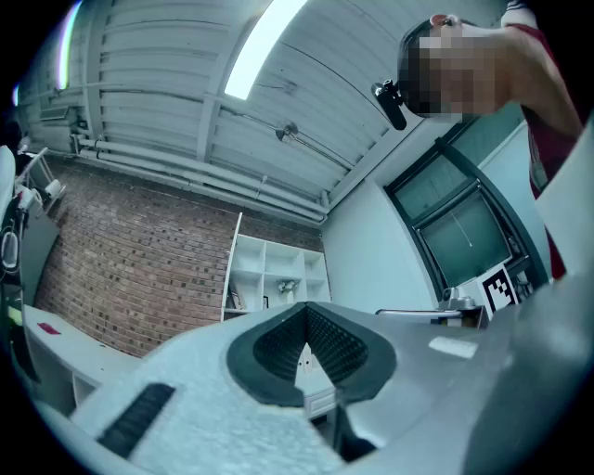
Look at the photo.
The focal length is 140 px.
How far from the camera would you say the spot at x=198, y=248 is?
1.23 m.
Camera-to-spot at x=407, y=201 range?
1.46 m.
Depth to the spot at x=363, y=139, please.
1.43 m.
